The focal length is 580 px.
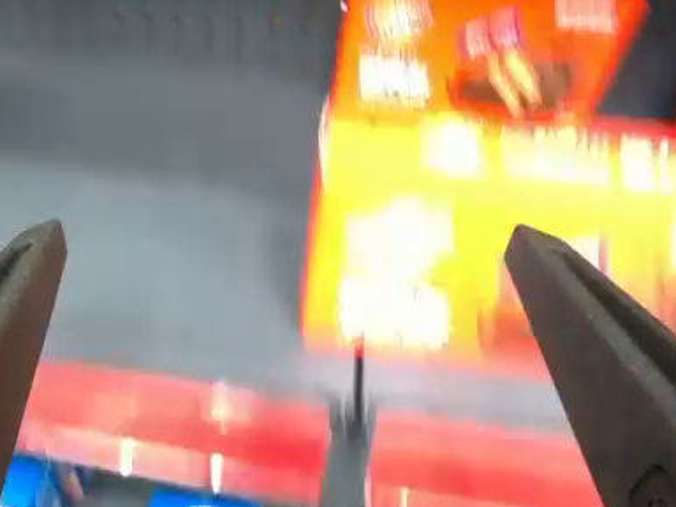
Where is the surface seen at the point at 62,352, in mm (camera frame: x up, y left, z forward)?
(-46, 128, 253)

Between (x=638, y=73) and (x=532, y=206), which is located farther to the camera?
(x=638, y=73)

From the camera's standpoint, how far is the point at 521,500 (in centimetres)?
23.8

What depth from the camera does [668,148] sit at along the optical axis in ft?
0.786

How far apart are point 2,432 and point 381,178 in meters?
0.160

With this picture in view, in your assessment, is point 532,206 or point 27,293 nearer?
point 27,293

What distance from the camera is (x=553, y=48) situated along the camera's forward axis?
1.383 ft

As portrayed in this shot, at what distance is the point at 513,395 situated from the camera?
0.264 metres

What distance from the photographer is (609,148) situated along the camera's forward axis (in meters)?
0.237

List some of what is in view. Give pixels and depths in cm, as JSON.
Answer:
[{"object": "orange box", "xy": [534, 206], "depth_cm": 22.2}]

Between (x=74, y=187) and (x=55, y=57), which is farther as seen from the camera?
(x=55, y=57)

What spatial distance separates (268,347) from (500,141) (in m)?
0.132

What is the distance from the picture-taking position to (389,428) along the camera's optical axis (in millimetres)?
249

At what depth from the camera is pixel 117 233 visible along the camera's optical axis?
31.2 cm

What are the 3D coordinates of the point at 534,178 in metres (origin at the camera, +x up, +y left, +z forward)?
(0.027, -0.069, 0.222)

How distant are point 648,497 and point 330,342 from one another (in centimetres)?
19.3

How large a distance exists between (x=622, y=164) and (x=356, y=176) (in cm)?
9.7

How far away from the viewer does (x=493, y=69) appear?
428 mm
